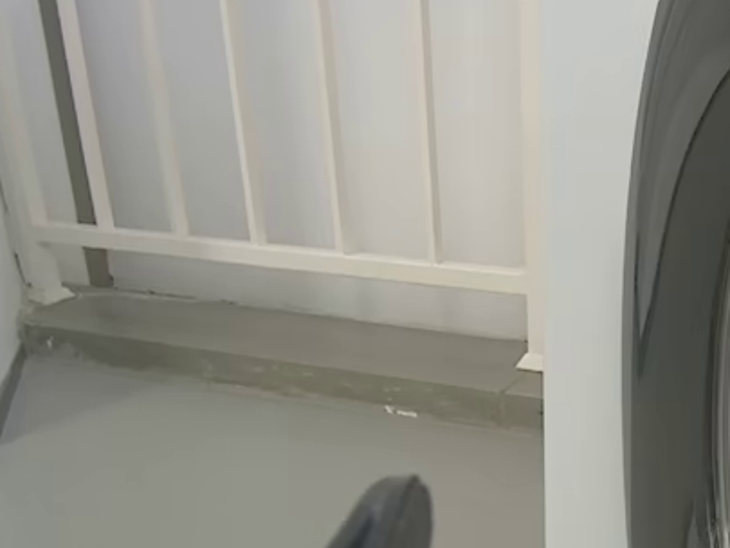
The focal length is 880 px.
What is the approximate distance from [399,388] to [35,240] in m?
0.901

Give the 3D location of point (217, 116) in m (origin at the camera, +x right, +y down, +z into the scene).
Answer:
(-0.243, -0.270, 1.751)

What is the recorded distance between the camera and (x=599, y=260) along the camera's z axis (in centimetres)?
49.2

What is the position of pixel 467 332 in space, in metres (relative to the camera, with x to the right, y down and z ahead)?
(0.192, 0.111, 1.715)

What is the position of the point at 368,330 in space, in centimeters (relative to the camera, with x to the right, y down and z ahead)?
(1.0, 11.4, 180.5)

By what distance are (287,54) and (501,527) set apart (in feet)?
2.915

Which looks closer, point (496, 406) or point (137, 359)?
point (496, 406)

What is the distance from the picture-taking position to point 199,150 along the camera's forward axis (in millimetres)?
1798

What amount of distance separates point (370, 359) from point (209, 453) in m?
0.328

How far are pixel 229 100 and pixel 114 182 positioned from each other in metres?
0.350

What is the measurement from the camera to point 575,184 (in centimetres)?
49.4

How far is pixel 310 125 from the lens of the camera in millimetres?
1653

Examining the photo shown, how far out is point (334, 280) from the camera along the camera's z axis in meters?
1.852

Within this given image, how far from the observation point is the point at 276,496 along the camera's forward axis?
133.8cm

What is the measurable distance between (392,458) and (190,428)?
1.250 ft

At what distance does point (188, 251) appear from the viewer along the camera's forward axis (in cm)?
187.1

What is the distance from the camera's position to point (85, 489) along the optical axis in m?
1.426

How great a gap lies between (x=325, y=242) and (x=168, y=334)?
0.394m

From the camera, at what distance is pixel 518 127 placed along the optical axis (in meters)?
1.438
